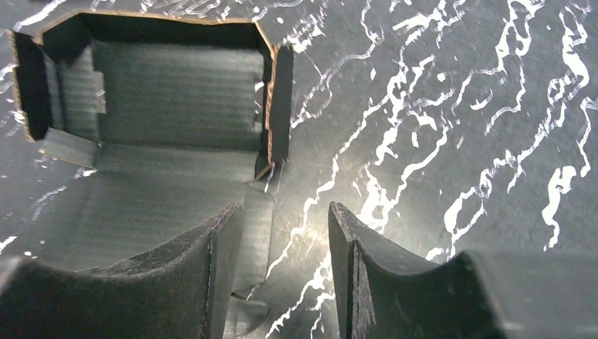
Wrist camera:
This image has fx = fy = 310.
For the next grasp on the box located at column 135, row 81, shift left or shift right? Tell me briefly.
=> Easy: left.
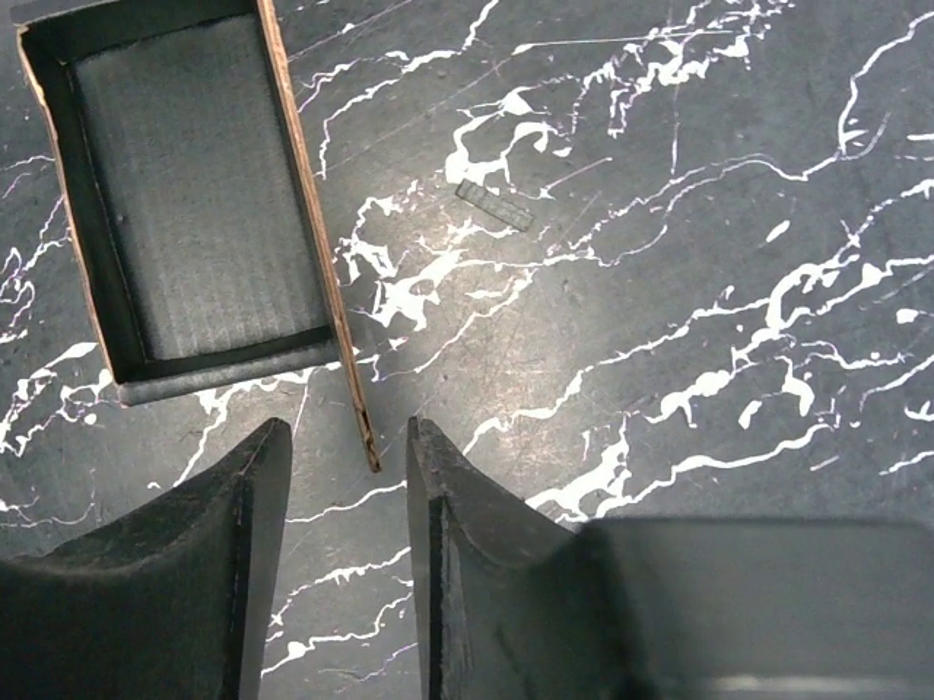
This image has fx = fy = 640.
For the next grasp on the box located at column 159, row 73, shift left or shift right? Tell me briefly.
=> Easy: left.
